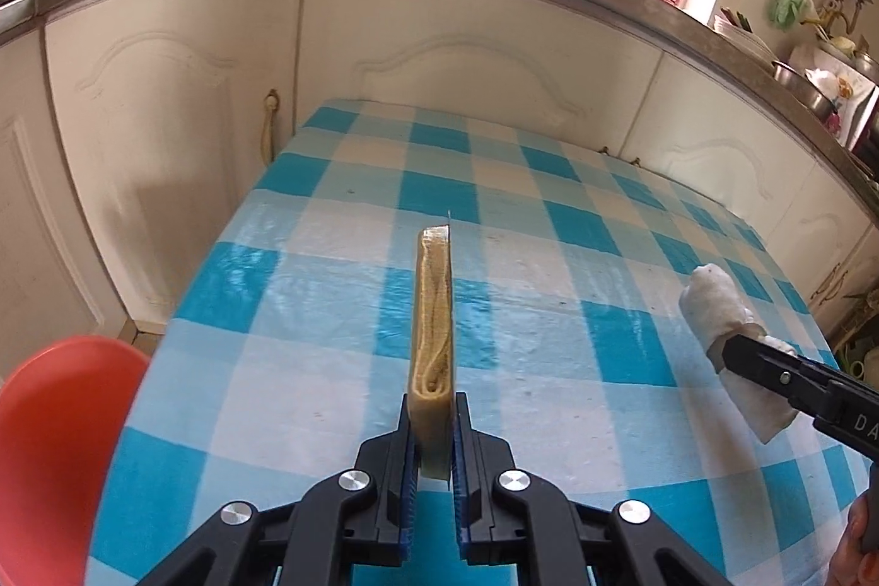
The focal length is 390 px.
<question>The length of the flat tan packet is what?</question>
<answer>About 2.9 inches</answer>
<question>Who's farther from the camera here, the flat tan packet or the blue checked table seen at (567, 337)?</question>
<answer>The blue checked table</answer>
<question>Teleop here, how wide is the flat tan packet so I can set the jaws?</question>
<answer>About 0.4 inches</answer>
